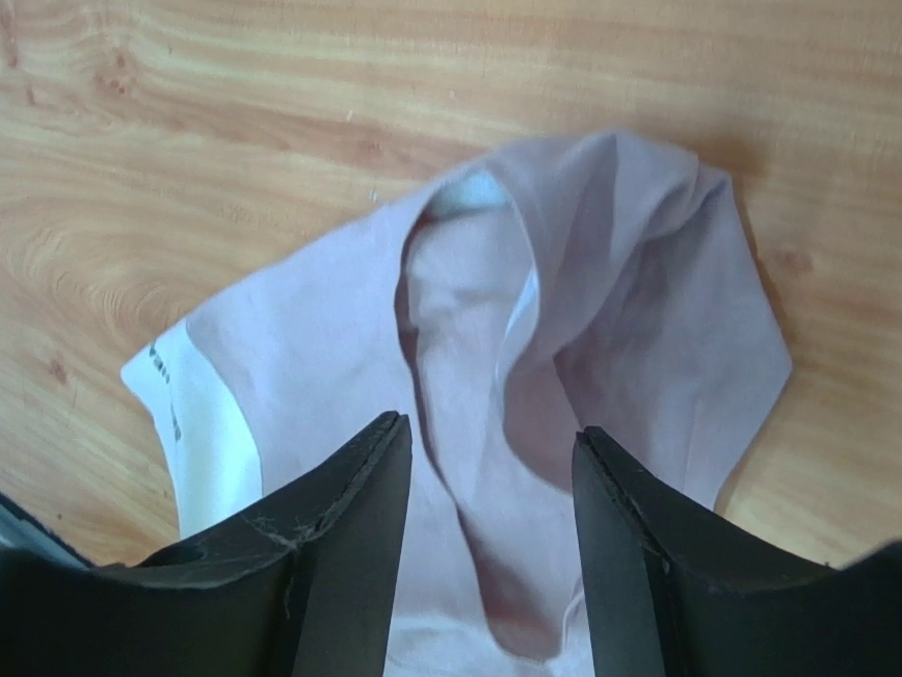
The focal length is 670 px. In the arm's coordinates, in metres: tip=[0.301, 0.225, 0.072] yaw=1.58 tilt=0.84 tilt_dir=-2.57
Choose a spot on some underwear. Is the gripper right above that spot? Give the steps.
Underwear: at (645, 317)
Where the gripper would land: (585, 386)
Error right in the image: about 0.017 m
Error up in the image: about 0.021 m
Image right, in the arm's axes = (cos(yaw), sin(yaw)) = (cos(1.58), sin(1.58)) = (-0.009, 1.000)
Image up, in the arm's axes = (-sin(yaw), cos(yaw)) = (-1.000, -0.009)
Move = error right * image right + error up * image up = 0.017 * (-0.009, 1.000) + 0.021 * (-1.000, -0.009) = (-0.021, 0.017) m
Goal = tip + move = (0.301, 0.225) + (-0.021, 0.017) = (0.280, 0.242) m
Distance to move = sqrt((-0.021)^2 + 0.017^2) = 0.027 m
Lined up (within 0.02 m)? 0.027 >= 0.02, so no
